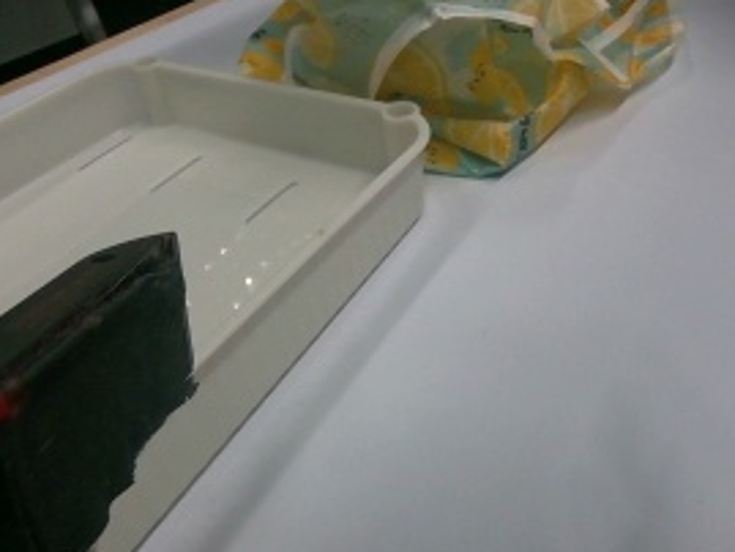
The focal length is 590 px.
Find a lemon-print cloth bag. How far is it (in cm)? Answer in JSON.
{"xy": [476, 12], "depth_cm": 26.2}
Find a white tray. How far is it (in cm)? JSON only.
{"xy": [263, 168], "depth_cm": 29.7}
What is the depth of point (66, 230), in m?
0.271
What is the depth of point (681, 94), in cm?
33.1
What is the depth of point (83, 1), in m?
1.647
